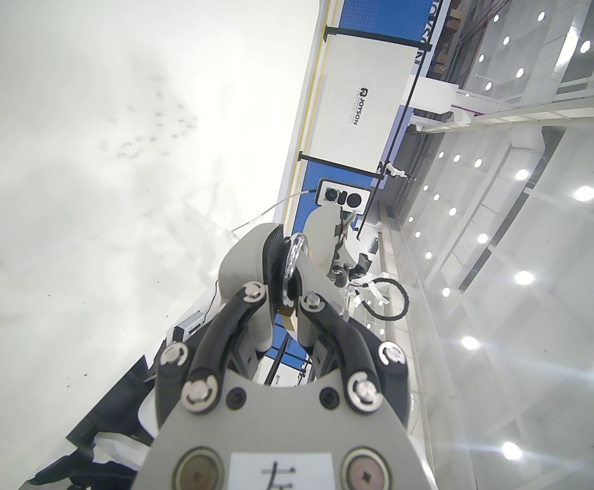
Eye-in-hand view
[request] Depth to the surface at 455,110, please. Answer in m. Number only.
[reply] 4.395
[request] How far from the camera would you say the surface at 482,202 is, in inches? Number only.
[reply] 178.1
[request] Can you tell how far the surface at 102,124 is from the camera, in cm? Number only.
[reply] 16.6
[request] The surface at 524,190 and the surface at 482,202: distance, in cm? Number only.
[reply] 85.4
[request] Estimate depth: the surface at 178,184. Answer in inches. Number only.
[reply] 10.8
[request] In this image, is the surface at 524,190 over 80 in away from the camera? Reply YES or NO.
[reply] YES
